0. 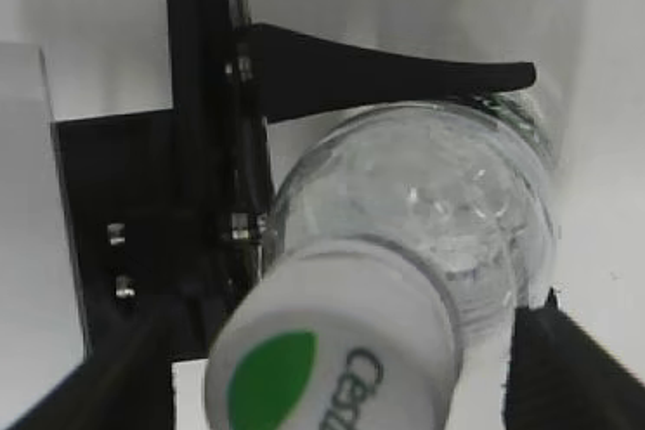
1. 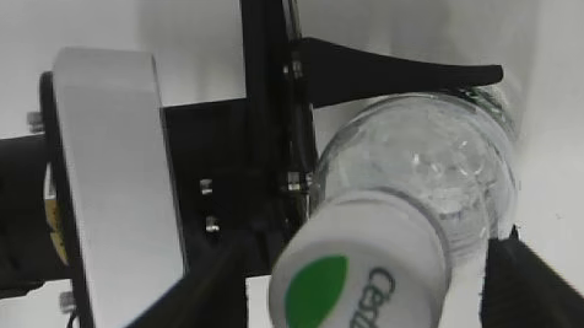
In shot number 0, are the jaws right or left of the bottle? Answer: left
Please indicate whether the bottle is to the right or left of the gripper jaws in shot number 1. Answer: right
